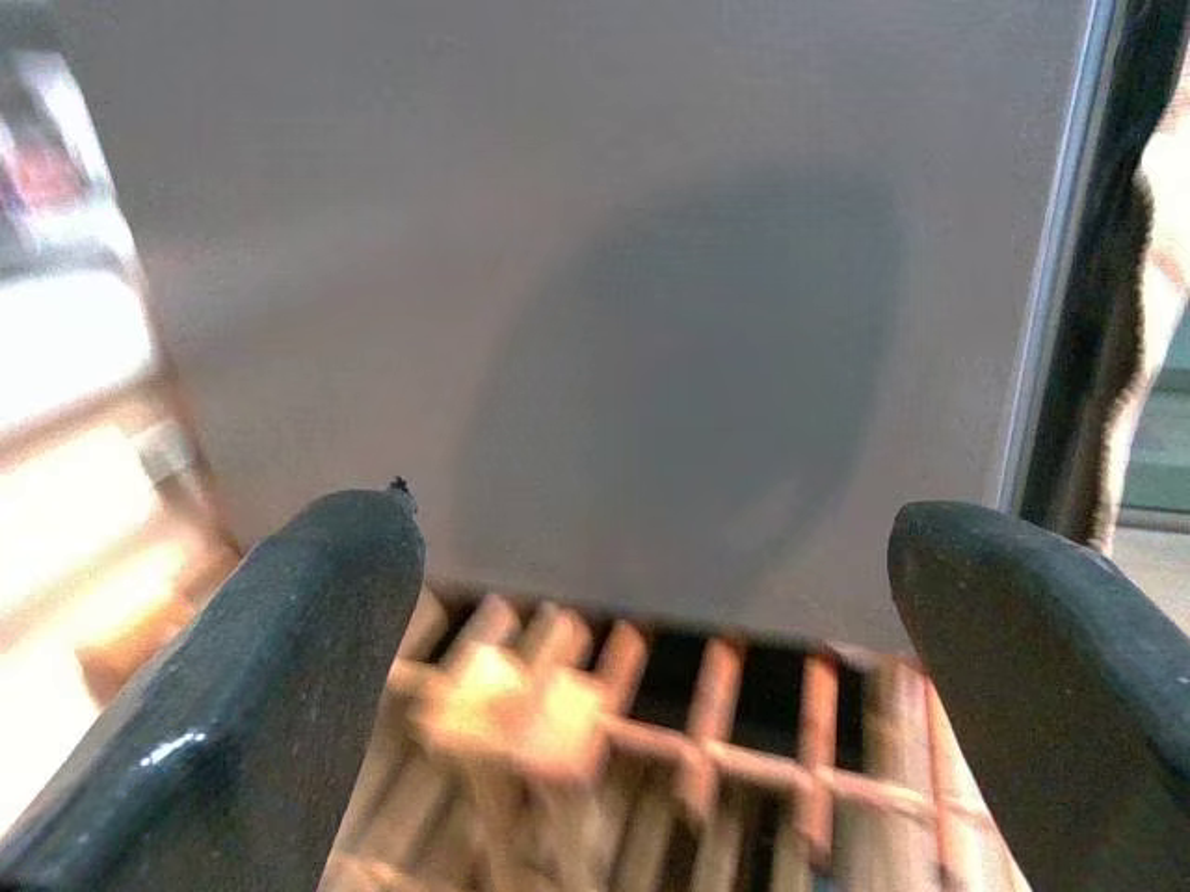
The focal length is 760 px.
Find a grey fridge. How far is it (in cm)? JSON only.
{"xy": [616, 296], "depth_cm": 29.0}
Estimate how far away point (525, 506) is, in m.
0.353
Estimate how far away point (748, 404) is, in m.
0.295
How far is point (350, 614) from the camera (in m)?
0.075
